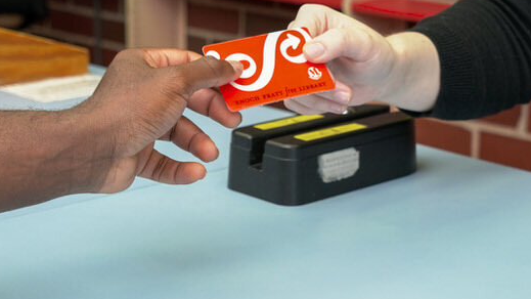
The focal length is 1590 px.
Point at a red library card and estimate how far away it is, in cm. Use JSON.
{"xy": [270, 69], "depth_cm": 103.4}
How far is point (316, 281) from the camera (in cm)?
101.9
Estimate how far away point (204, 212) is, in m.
1.125
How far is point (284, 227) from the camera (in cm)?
109.9
